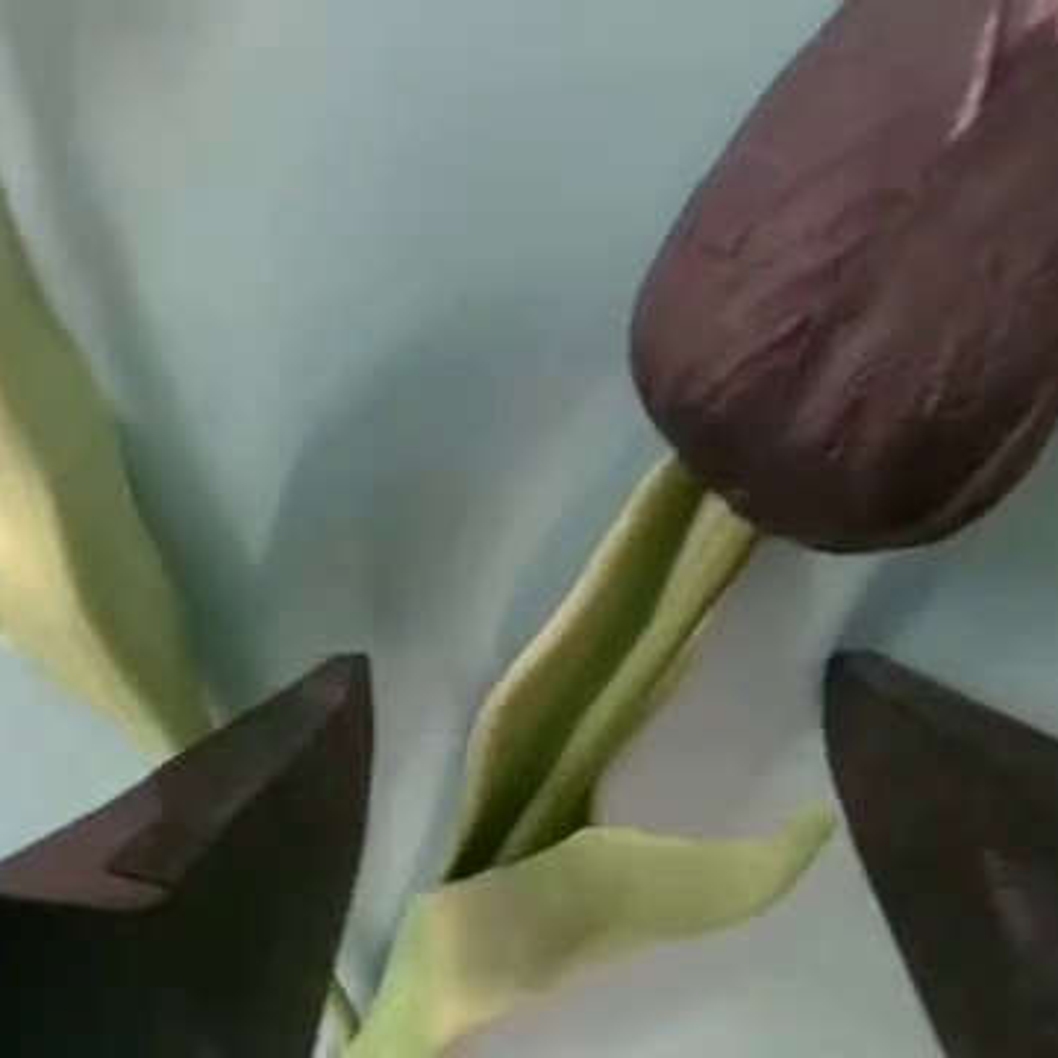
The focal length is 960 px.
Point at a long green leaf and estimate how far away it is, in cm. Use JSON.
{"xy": [621, 891], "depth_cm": 10.1}
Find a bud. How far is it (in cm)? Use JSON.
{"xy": [903, 260], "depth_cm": 6.5}
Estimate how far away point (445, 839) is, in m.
0.121
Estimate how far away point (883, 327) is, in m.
0.065
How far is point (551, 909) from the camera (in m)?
0.103
